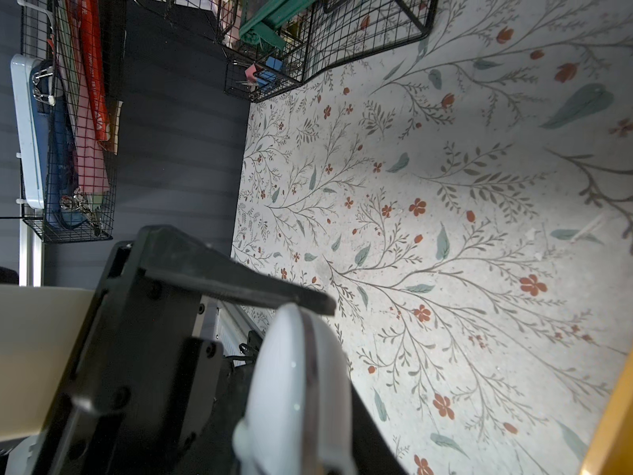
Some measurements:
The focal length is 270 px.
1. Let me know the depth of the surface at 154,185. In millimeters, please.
Roughly 541 mm.
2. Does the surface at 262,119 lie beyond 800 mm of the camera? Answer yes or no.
No.
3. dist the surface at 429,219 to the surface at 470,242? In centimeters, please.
Roughly 4.1 cm.
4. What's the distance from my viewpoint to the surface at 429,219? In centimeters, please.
Roughly 26.4 cm.
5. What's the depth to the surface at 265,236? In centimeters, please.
Roughly 51.1 cm.
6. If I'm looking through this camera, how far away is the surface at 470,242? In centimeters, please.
Roughly 23.6 cm.
